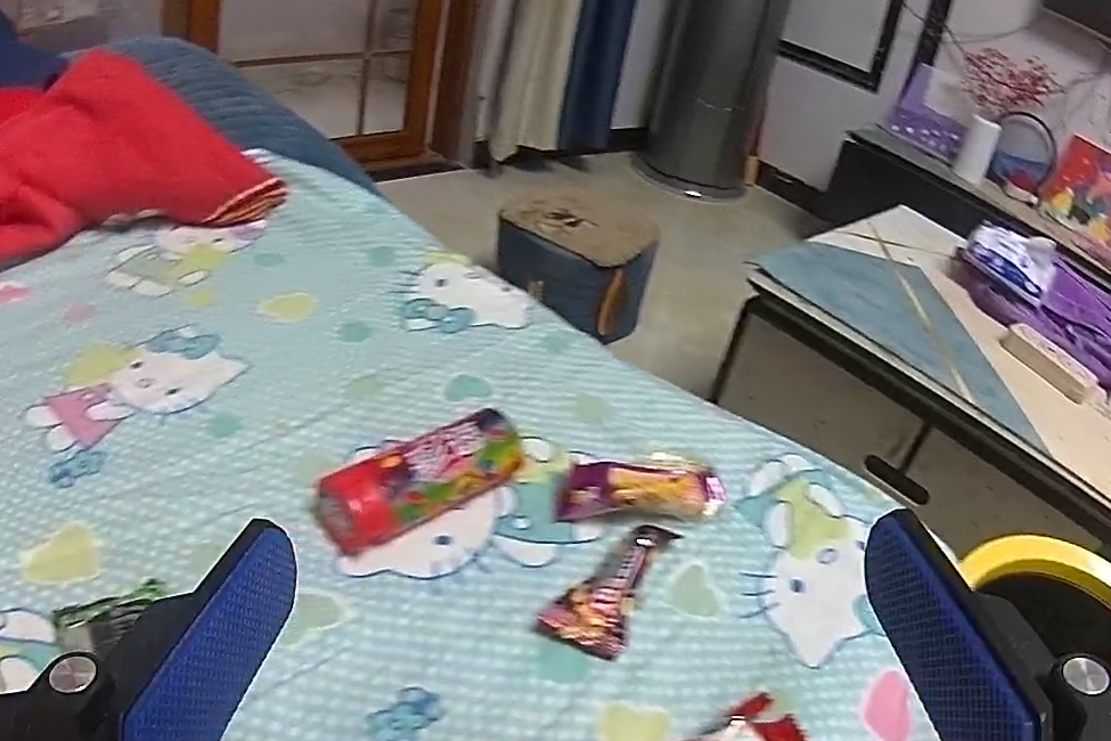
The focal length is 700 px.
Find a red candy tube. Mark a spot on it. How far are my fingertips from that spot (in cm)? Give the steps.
Where the fingertips would meet: at (570, 522), depth ≈ 13.1 cm
Red candy tube: at (419, 480), depth ≈ 28.6 cm
Ahead = object depth - fingertip depth = 28.6 - 13.1 = 15.5 cm
Right of the fingertips ≈ -6.4 cm
Down from the fingertips ≈ 2.4 cm
Straight-line distance = √(ahead² + right² + down²) = √(15.5² + (-6.4)² + 2.4²) = 16.9 cm
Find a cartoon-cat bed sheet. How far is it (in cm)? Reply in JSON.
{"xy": [3, 412], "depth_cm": 27.5}
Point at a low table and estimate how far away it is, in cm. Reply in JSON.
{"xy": [1029, 400], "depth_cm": 79.7}
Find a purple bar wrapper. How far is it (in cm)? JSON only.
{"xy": [636, 491], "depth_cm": 31.4}
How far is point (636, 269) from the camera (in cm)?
142.8
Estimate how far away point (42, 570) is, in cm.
21.5
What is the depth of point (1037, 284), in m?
0.972
